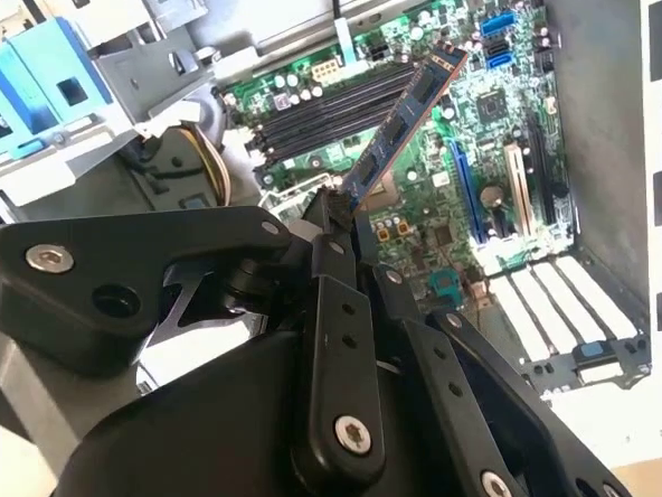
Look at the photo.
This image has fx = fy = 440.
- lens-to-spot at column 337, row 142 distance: 36.4 cm
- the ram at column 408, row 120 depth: 14.3 cm
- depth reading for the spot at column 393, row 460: 7.1 cm
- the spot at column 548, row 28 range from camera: 31.8 cm
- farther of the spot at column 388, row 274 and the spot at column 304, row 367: the spot at column 388, row 274
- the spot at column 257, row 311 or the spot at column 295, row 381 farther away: the spot at column 257, row 311
